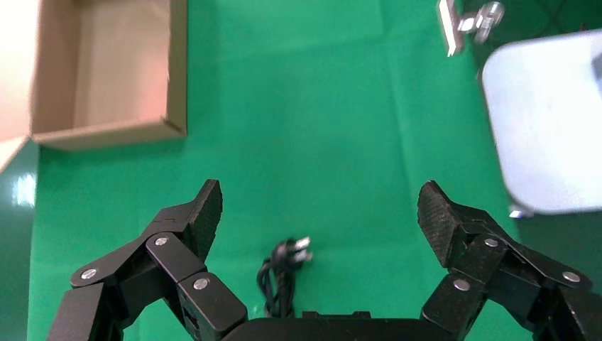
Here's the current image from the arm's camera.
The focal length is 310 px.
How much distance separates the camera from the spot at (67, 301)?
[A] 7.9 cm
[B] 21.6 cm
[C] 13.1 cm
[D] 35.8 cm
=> A
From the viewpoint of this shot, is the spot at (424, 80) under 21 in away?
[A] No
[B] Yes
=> B
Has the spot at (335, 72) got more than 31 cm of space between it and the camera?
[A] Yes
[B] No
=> A
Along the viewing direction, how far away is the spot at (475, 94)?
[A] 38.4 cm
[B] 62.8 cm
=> A
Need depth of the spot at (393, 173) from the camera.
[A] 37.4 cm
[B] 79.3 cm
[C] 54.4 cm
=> A
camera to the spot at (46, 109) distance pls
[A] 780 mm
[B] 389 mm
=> B
